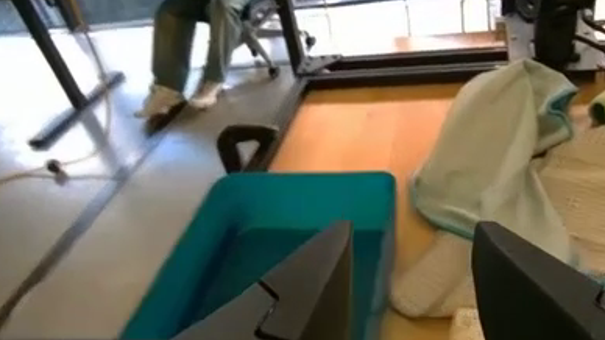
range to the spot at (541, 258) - 80 millimeters.
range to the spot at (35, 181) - 2554 millimeters.
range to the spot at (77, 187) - 2436 millimeters.
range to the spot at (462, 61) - 733 millimeters.
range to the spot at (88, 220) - 2213 millimeters.
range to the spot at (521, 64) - 580 millimeters.
